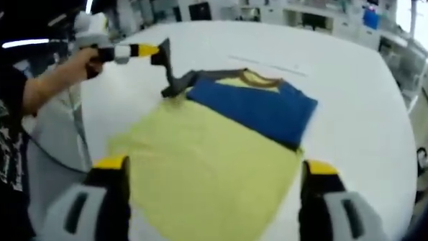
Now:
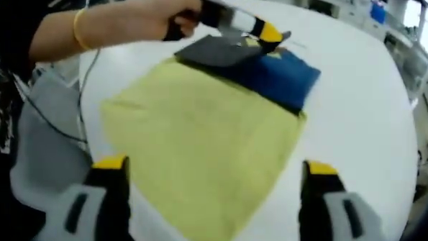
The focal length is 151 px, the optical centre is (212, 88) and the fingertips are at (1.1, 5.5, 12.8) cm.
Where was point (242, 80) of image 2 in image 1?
[240, 119]
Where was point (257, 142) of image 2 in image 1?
[257, 180]
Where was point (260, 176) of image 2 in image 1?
[260, 211]
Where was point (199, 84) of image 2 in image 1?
[200, 123]
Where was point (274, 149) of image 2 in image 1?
[273, 185]
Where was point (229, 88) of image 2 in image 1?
[229, 127]
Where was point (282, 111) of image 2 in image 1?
[280, 148]
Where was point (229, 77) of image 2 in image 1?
[229, 115]
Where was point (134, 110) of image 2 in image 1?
[139, 149]
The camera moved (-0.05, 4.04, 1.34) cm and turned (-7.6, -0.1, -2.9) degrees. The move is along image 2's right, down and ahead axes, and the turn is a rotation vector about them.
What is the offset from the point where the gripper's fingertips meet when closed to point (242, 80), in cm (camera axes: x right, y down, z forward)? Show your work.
Match in image 1: (240, 119)
Lens distortion: small
Corrected for the turn = (240, 119) rotated by (7.6, 0.1, 2.9) degrees = (239, 100)
Parallax in y = 100 - 80 = 20 px
Pixels from centre = 100 - 88 = 12 px
Depth = (focal length * move down - pixels from centre * move ahead) / parallax = (151 * 4.04 - 12 * 1.34) / 20 = (610.04 - 16.08) / 20 = 593.96 / 20 = 29.7 cm
Right of the camera = (x - centre x) * depth / focal length = (242 - 212) * 29.7 / 151 = 5.9 cm
Down from the camera = (y - centre y) * depth / focal length = (80 - 88) * 29.7 / 151 = -1.6 cm
From the fingertips = (right, down, depth) - fingertips = (5.9, -1.6, 29.7) - (1.1, 5.5, 12.8) = (4.8, -7.1, 16.9) cm
If I closed now, would that point be between the fingertips? no
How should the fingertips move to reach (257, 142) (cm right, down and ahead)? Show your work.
Match in image 1: (257, 180)
Lens distortion: too large to triangulate
Depth by eye: about 19.2 cm
Right of the camera: about 6.1 cm
Down from the camera: about 7.4 cm
From the fingertips = (right, down, depth) - fingertips = (6.1, 7.4, 19.2) - (1.1, 5.5, 12.8) = (5.0, 1.9, 6.4) cm
If I closed now, would that point be between the fingertips? no
